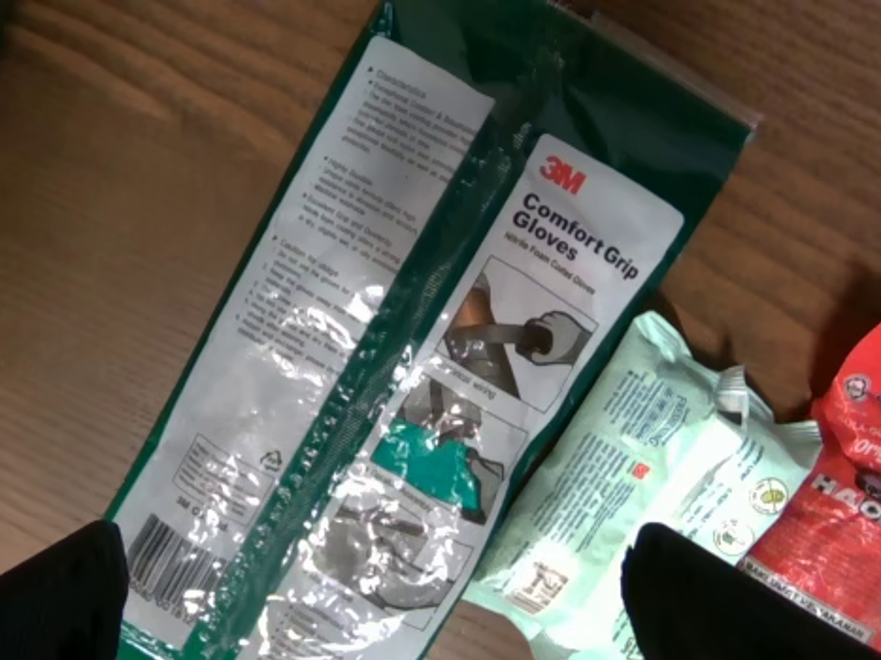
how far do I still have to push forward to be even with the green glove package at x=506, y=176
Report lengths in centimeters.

about 14cm

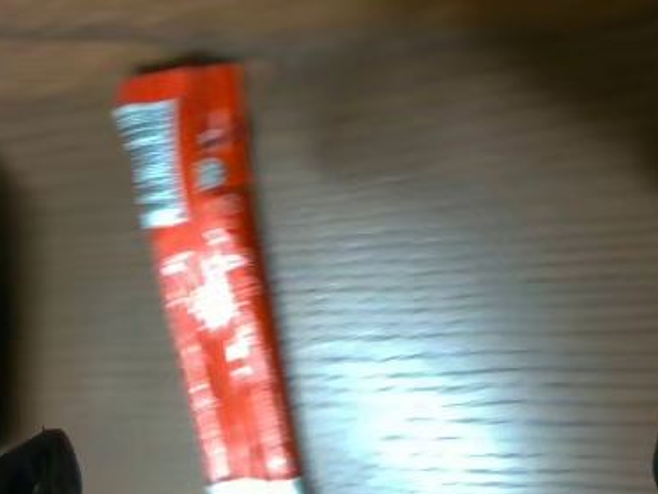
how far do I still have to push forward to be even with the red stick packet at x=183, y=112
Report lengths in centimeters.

about 8cm

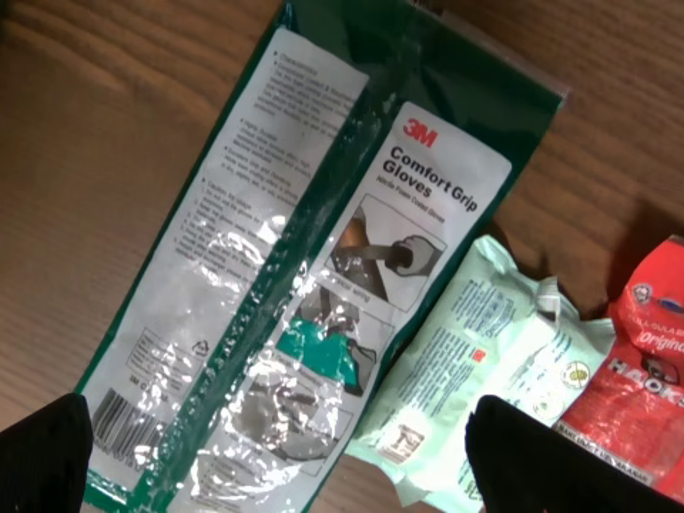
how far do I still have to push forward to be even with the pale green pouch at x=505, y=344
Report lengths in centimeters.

about 10cm

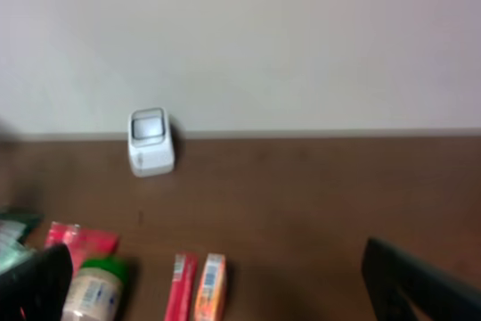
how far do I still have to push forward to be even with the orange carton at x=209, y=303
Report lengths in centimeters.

about 16cm

